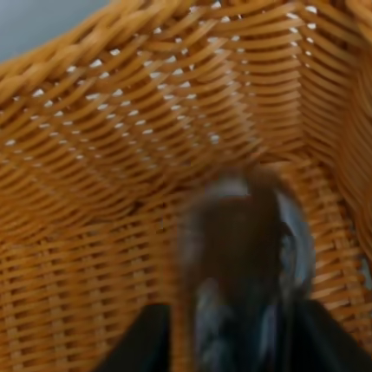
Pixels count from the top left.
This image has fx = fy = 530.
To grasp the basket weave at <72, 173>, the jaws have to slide left.
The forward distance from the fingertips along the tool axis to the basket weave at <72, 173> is 107 mm.
